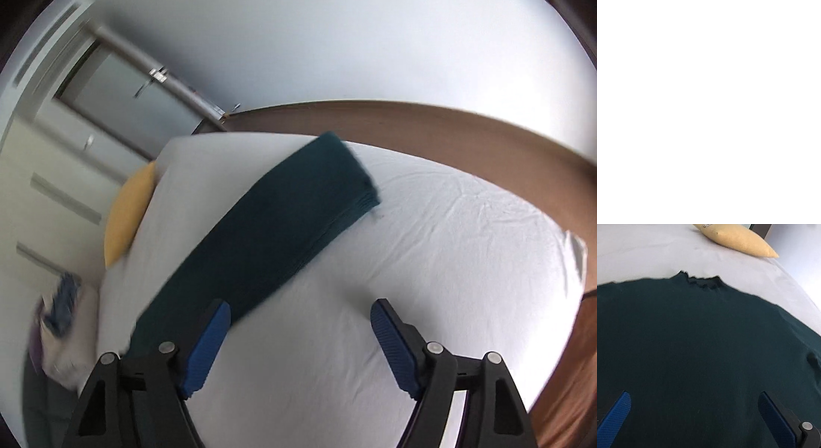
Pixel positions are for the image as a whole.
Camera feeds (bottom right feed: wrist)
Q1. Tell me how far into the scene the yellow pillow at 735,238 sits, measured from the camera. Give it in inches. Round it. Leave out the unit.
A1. 27

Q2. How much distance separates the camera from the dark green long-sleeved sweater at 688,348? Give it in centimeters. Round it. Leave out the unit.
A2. 22

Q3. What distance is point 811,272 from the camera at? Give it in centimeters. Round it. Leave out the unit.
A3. 155

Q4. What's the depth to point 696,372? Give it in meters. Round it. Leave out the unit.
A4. 0.20

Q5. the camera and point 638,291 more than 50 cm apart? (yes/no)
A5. No

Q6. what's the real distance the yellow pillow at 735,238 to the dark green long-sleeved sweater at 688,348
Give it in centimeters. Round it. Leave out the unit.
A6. 71

